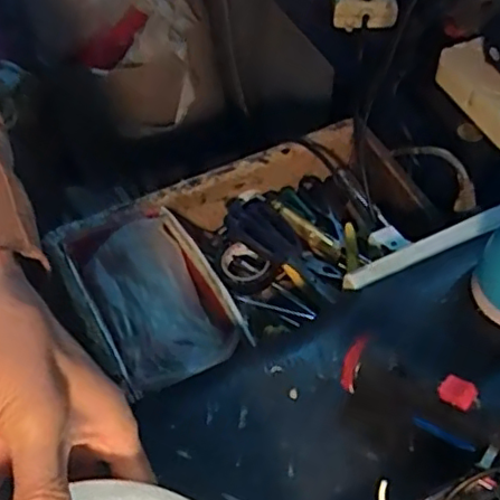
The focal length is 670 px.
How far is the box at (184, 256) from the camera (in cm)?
69.5
